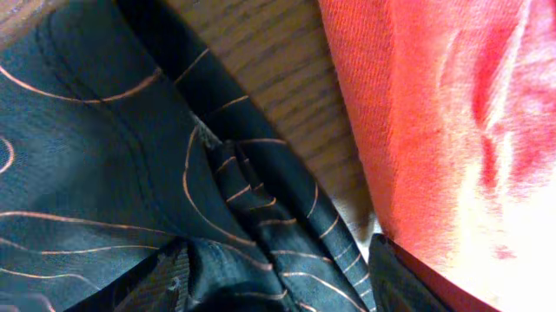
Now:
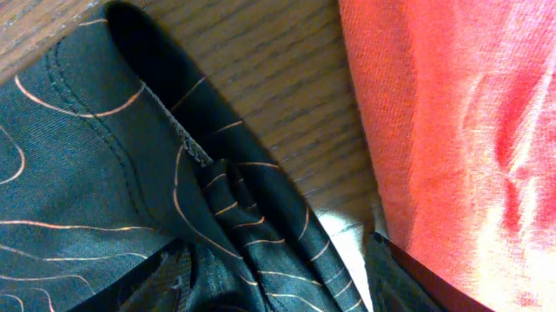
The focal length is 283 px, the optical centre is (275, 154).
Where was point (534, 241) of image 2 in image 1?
[511, 195]
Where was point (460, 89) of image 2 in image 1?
[436, 46]
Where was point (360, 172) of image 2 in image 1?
[340, 139]
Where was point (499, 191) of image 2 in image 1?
[476, 149]
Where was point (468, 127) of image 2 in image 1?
[445, 86]
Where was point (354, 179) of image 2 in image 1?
[335, 147]
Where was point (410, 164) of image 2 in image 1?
[389, 125]
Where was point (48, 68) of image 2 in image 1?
moved
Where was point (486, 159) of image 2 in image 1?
[464, 117]
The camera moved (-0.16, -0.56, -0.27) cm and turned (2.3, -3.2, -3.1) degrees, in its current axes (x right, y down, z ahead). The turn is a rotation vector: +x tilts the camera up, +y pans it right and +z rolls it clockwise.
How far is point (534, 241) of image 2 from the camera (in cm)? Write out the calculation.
In image 1: (511, 195)
Lens distortion: small
Without the rotation = (511, 195) rotated by (-2.3, 3.2, 3.1) degrees = (538, 223)
Disparity in y = 223 - 241 = -18 px
Pixels from centre = 223 - 154 = 69 px
Depth = (focal length · move down - pixels from centre · move ahead) / disparity = (283 · (-0.56) - 69 · (-0.27)) / (-18) = (-158.48 - (-18.63)) / (-18) = -139.85 / (-18) = 7.8 cm
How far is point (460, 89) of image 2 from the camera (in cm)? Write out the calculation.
In image 1: (436, 46)
Lens distortion: small
Without the rotation = (436, 46) rotated by (-2.3, 3.2, 3.1) degrees = (461, 65)
Disparity in y = 65 - 89 = -24 px
Pixels from centre = 65 - 154 = -89 px
Depth = (focal length · move down - pixels from centre · move ahead) / disparity = (283 · (-0.56) - (-89) · (-0.27)) / (-24) = (-158.48 - 24.03) / (-24) = -182.51 / (-24) = 7.6 cm
